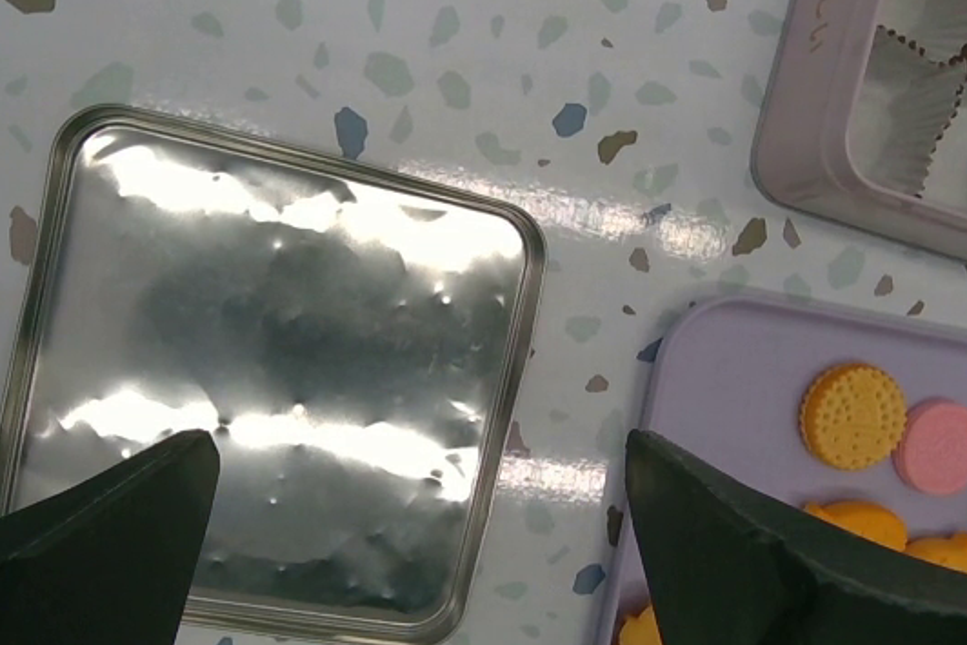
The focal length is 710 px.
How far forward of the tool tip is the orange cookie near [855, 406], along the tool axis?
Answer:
About 4 inches along the axis.
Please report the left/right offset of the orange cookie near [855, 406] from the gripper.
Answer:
Approximately 7 inches to the right.
